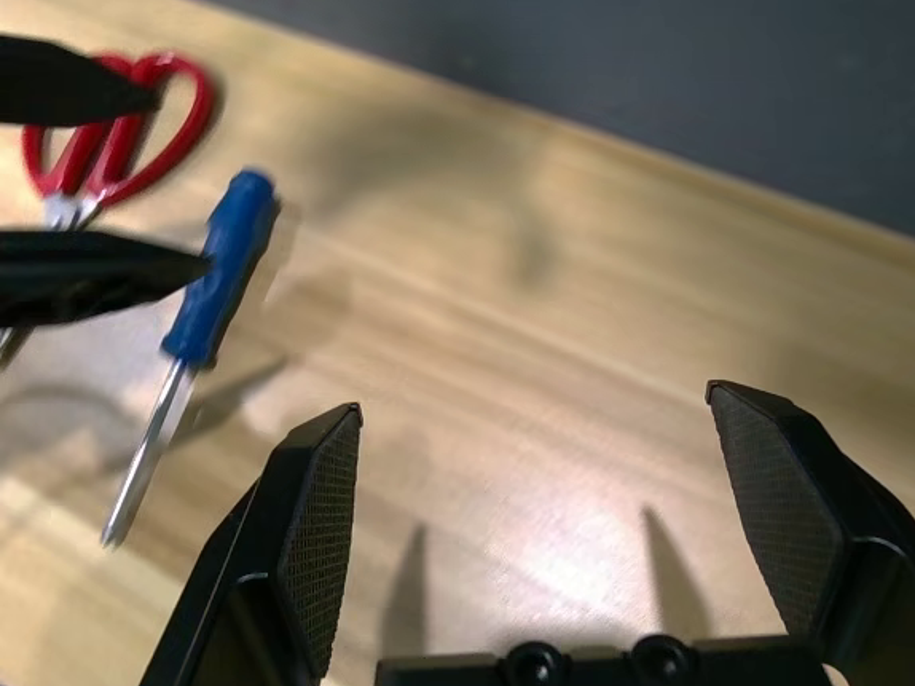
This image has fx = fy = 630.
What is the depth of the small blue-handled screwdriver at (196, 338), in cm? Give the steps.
True size ≈ 15.7 cm
Edges: (118, 544), (260, 174)
Size in the image = √((260 − 118)² + (544 − 174)²) = 396 px
Depth = focal length × true size / size in the image = 630 × 15.7 / 396 = 25.0 cm
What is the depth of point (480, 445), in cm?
23.1
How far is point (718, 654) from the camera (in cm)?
6.4
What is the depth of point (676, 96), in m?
0.25
